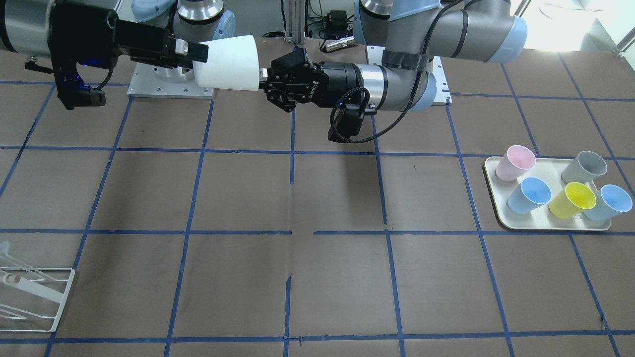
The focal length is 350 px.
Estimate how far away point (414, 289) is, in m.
0.798
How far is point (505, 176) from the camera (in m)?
0.939
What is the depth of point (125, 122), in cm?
99.1
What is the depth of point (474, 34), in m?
0.550
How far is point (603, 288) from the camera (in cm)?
82.1
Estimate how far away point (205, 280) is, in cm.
78.7
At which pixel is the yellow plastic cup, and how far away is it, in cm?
(575, 198), 88.4 cm
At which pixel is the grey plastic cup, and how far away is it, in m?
(587, 166), 0.925 m
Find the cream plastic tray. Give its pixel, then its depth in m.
(541, 199), 0.869 m
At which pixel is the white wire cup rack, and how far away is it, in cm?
(32, 299), 74.4 cm
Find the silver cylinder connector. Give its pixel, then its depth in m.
(345, 42), 1.185 m
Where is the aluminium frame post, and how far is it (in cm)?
(295, 10), 109.2 cm
